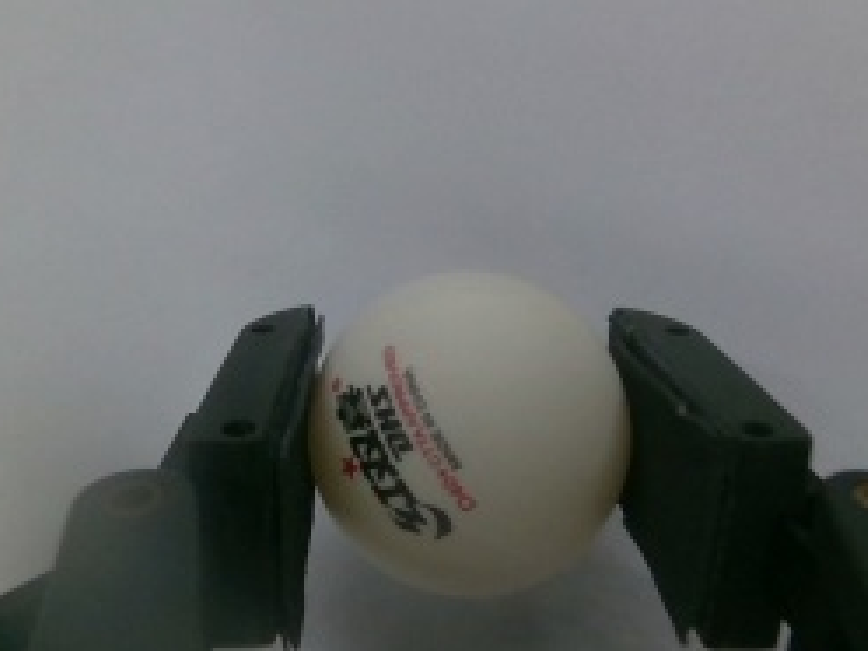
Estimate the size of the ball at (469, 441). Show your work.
Actual span ≈ 3.1 cm
Edge pixels: (469, 274), (469, 593)
Apparent span = 593 - 274 = 319 px
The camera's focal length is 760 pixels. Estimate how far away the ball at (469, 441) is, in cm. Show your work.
Depth = focal length * actual span / apparent span = 760 * 3.1 / 319 = 7.4 cm
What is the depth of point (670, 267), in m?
0.145
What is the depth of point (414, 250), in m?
0.150
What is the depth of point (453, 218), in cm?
15.5
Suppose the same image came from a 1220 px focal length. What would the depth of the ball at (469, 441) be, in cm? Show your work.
Depth = focal length * actual span / apparent span = 1220 * 3.1 / 319 = 11.9 cm
